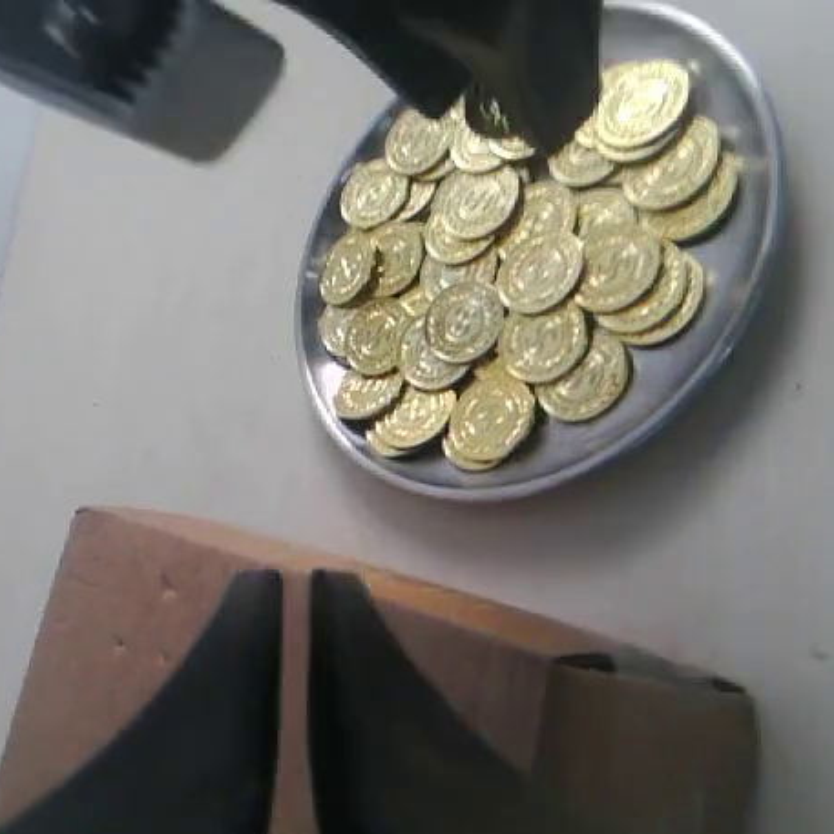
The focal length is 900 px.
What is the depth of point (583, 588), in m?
0.30
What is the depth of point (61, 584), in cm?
31.4
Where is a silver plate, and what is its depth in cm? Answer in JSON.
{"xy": [562, 451], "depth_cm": 31.0}
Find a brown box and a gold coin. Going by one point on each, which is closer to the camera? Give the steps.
Brown box: at (645, 747), depth ~ 20.4 cm
Gold coin: at (592, 387), depth ~ 31.0 cm
Compare the depths: 20.4 < 31.0
Closer: brown box
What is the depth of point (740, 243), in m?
0.29
